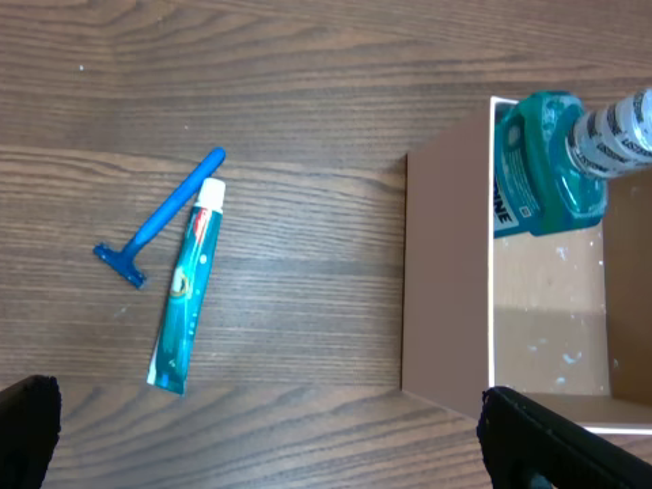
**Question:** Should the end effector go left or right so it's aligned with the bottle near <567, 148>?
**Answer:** right

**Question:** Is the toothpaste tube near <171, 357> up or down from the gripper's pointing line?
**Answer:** down

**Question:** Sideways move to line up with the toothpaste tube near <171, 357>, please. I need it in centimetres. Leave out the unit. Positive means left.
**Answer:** +6.2

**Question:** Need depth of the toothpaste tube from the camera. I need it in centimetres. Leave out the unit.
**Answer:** 28.5

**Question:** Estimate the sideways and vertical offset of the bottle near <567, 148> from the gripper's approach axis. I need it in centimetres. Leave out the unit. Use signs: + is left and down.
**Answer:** -14.6, -2.1

